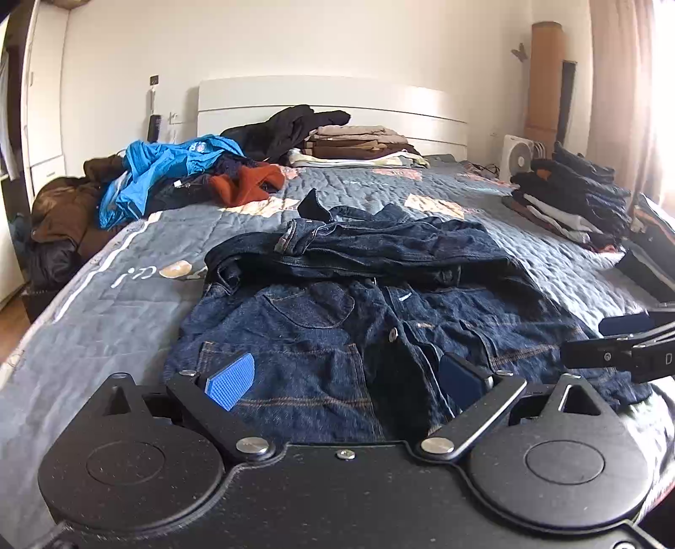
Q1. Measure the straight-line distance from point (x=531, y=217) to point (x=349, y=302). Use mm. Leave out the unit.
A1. 805

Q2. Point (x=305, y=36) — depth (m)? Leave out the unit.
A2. 1.431

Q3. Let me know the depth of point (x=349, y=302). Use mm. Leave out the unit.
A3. 410

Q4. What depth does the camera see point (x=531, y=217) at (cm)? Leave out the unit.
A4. 89.4

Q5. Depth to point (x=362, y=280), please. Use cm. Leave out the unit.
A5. 45.5

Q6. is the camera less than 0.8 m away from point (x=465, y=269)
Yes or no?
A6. yes

